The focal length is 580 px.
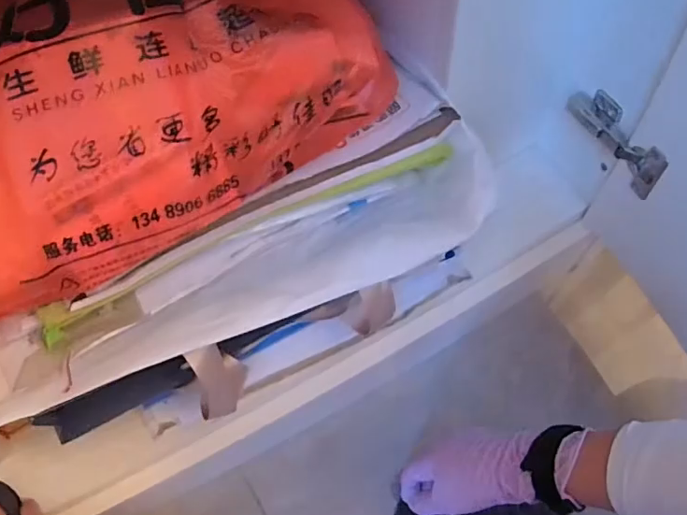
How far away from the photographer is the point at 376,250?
16.60 inches

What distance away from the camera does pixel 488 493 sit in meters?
0.423

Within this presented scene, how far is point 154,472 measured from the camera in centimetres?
46.0

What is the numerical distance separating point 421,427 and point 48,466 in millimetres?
373

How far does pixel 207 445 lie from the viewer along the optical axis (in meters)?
0.481

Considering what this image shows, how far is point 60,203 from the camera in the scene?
0.905 feet

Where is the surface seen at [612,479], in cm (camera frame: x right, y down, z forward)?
(18.9, 13.1, 33.4)

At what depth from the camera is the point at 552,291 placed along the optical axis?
792 mm

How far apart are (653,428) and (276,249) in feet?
0.956

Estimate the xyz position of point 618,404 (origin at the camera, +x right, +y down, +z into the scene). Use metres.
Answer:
(0.347, 0.153, 0.632)

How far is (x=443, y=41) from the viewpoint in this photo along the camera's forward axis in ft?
1.384

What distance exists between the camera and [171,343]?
0.368 meters

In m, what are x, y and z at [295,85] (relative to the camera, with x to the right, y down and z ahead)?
(-0.023, -0.097, 0.317)

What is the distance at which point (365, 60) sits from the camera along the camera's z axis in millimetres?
349
